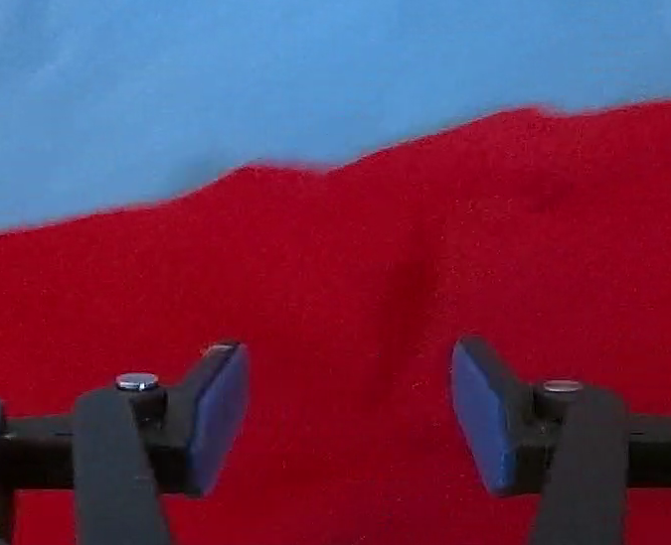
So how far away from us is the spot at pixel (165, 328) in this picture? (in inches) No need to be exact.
About 9 in.

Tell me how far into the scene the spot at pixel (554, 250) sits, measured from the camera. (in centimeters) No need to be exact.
24 cm, roughly.

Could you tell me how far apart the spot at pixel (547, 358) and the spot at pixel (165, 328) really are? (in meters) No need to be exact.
The distance is about 0.12 m.

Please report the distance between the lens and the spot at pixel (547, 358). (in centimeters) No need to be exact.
Looks like 22 cm.

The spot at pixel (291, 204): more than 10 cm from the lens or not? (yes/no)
Yes

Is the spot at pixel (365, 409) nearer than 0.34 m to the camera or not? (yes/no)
Yes

